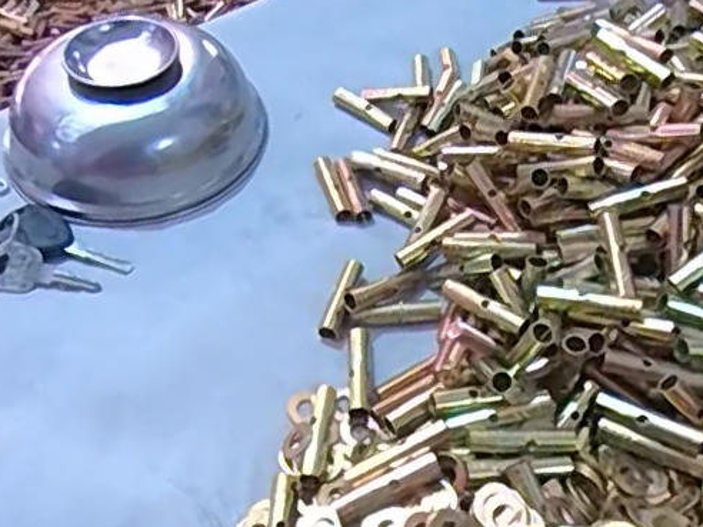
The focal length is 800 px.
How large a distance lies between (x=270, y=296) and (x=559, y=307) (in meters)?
0.14

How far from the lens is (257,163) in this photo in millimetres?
447

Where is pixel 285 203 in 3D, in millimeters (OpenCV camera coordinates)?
(-35, -32, 427)

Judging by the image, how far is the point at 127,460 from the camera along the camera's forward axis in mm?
327

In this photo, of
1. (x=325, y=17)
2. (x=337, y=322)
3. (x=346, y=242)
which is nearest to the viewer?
(x=337, y=322)

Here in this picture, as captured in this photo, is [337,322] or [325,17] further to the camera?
[325,17]

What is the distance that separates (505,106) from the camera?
42.9cm

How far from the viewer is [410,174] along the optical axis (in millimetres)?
433

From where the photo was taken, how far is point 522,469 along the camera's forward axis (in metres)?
0.31

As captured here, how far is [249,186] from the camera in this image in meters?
0.43

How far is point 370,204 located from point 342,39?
147 millimetres

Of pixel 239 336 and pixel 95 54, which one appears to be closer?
pixel 239 336

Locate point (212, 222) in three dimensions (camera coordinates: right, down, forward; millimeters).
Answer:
(-73, -22, 418)

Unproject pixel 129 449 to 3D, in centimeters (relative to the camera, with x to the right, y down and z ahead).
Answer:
(-9.1, 7.6, 33.1)

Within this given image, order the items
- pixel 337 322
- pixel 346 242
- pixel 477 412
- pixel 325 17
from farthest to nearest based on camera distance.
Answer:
1. pixel 325 17
2. pixel 346 242
3. pixel 337 322
4. pixel 477 412

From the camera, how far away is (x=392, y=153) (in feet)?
1.45

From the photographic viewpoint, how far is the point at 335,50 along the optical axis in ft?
1.69

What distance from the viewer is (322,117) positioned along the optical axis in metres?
0.48

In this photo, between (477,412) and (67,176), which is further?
(67,176)

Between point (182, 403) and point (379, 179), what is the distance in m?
0.16

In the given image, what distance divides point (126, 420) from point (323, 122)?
0.709 feet

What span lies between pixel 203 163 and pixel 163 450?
0.16 m

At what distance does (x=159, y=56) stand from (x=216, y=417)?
197mm
